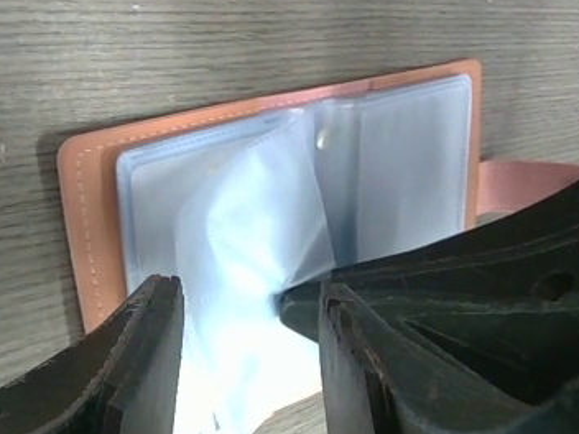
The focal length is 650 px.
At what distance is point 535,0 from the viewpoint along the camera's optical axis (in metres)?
0.25

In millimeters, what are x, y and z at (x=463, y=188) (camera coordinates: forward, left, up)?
(240, -64, 11)

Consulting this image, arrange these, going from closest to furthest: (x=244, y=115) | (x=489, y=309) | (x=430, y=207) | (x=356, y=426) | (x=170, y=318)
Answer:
(x=356, y=426)
(x=170, y=318)
(x=489, y=309)
(x=244, y=115)
(x=430, y=207)

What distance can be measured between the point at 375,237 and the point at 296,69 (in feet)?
0.21

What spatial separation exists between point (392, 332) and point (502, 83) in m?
0.17

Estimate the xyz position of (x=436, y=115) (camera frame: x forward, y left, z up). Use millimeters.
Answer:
(220, -49, 34)

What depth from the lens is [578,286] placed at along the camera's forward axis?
0.14 m

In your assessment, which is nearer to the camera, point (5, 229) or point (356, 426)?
point (356, 426)

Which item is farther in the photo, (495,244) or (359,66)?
(359,66)

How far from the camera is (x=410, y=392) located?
8.3 centimetres

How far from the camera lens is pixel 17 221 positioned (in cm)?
14.3

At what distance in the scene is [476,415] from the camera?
73 millimetres

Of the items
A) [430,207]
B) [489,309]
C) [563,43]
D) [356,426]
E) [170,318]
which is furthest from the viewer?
[563,43]

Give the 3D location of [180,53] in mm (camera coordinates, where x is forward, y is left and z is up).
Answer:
(159, 27, 40)

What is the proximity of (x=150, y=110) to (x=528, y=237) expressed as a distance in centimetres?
9.9

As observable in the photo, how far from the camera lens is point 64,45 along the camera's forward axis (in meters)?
0.14

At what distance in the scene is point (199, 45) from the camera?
0.16 metres

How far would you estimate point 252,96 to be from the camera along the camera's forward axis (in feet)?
0.58

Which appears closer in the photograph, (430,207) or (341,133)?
(341,133)

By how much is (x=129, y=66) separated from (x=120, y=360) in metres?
0.08

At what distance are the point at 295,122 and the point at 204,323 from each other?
0.06 meters

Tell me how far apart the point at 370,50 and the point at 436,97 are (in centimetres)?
3.2

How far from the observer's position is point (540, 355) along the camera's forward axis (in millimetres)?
161
